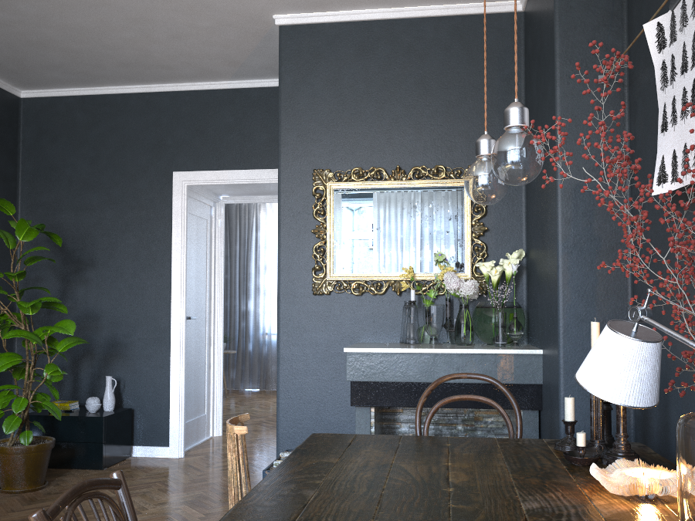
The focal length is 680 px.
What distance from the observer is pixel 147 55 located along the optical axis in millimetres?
4979

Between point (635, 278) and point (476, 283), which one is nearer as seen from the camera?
point (635, 278)

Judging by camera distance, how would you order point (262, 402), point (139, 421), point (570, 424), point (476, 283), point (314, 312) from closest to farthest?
point (570, 424) < point (476, 283) < point (314, 312) < point (139, 421) < point (262, 402)

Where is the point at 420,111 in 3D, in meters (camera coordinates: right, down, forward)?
(0.44, -0.90, 4.17)

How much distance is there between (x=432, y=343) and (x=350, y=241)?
800 mm

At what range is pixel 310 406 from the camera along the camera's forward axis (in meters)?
4.13

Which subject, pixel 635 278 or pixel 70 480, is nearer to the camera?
pixel 635 278

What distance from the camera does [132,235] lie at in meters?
5.58

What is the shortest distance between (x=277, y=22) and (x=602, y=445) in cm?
328

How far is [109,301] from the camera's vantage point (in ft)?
18.3

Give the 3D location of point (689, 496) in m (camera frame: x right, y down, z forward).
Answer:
(0.64, 0.45, 1.28)

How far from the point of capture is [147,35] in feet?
15.1

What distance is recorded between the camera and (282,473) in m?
1.83

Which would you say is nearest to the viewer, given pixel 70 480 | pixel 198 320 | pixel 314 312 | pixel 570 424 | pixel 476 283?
pixel 570 424

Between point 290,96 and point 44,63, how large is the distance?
214 centimetres

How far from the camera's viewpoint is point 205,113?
557 centimetres

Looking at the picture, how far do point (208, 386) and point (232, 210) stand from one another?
4447mm

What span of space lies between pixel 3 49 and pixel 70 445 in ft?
9.42

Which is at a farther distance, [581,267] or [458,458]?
[581,267]

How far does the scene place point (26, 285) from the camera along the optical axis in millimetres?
5678

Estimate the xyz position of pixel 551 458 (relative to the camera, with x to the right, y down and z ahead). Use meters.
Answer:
(0.61, 0.59, 2.02)

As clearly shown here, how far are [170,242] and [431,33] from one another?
2.66m

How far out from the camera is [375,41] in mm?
4238
